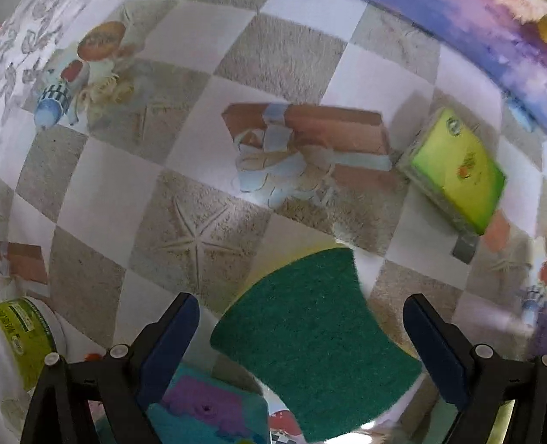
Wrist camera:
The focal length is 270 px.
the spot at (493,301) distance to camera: 135mm.
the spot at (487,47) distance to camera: 119mm.
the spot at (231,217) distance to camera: 137mm.
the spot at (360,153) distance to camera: 138mm.
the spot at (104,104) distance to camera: 138mm.
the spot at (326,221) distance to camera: 137mm.
